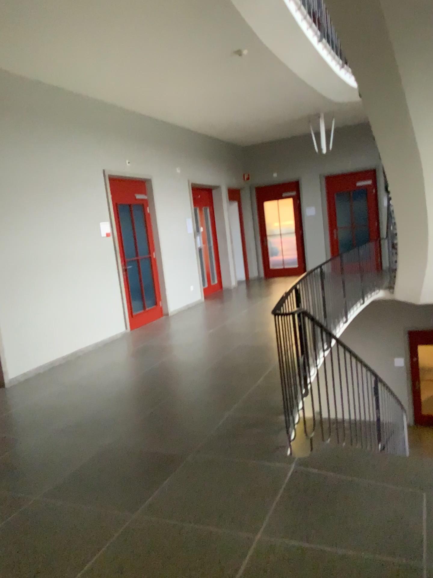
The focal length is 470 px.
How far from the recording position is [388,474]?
103 inches

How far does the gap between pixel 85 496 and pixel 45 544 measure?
0.40 meters

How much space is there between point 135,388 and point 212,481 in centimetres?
198

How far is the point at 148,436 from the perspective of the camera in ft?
11.4

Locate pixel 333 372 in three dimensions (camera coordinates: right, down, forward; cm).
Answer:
(89, 67, 356)

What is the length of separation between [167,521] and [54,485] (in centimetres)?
88

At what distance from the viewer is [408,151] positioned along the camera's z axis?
4332 mm

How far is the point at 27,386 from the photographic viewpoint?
16.4ft

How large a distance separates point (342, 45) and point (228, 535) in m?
3.39

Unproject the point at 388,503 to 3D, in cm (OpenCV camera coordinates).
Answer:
(85, 109, 235)

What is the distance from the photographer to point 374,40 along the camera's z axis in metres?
3.44

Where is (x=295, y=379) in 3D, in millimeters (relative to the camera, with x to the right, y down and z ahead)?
(607, 734, 3605)

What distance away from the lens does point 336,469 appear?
107 inches

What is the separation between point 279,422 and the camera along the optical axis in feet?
11.5

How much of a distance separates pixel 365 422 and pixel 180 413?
1596 mm

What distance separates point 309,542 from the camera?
6.97ft

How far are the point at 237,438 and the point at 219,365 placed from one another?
172cm

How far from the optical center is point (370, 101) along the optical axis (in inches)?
161
